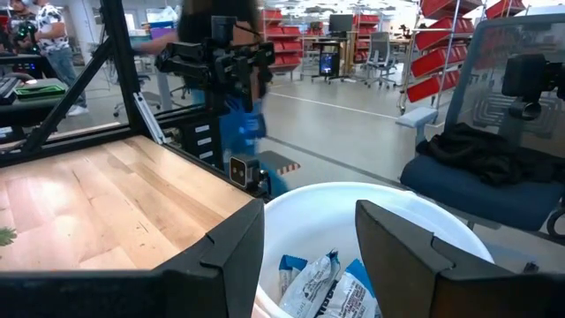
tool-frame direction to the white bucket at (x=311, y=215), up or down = Down.
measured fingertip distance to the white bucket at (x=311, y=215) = 13.6 cm.
